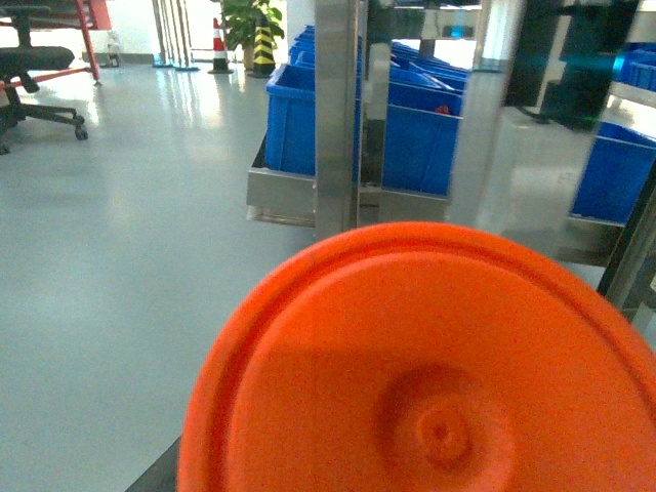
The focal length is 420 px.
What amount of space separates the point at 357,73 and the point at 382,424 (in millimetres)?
652

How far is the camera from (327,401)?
0.251ft

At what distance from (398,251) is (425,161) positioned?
30.99 inches

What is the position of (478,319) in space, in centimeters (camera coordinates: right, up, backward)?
(2.9, -1.3, -8.1)

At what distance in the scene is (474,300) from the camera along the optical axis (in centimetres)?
8.2

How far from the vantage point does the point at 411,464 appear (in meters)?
0.075

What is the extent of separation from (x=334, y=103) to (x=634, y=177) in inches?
27.00

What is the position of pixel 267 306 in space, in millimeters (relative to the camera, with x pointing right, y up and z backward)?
(-13, -10, -82)

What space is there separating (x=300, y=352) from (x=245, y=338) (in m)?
0.011

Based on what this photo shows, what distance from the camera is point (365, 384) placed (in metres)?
0.079

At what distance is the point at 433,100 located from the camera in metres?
1.070

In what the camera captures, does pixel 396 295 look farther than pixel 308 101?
No

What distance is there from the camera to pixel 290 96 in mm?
740

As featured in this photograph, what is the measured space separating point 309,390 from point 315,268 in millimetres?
24

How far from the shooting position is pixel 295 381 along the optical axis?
7.7 centimetres

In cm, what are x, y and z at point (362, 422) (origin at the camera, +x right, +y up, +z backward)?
(0.5, -3.1, -7.6)

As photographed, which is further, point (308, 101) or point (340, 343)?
point (308, 101)

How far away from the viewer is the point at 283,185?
0.786 m

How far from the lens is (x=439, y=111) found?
1.058 m

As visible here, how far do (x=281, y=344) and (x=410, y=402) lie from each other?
27 mm

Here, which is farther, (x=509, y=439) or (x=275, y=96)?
(x=275, y=96)
